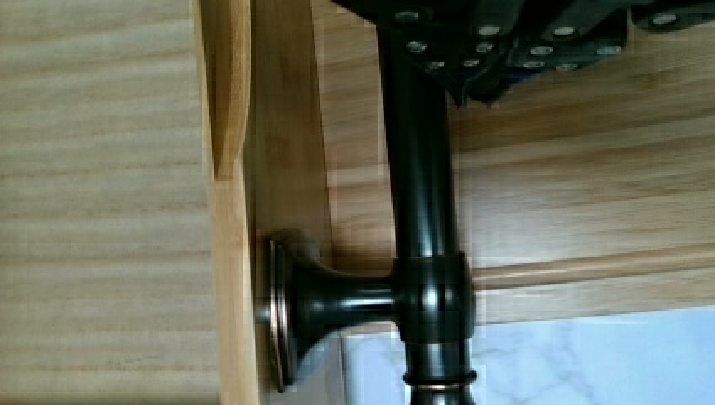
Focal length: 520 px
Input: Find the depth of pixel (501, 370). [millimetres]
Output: Around 232mm
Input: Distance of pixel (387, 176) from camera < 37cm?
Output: Yep
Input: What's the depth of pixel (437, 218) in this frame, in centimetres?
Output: Around 17.3cm
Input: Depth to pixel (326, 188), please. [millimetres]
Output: Around 238mm
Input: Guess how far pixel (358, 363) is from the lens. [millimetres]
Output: Around 244mm
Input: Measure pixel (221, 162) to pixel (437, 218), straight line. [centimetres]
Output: Around 7.1cm
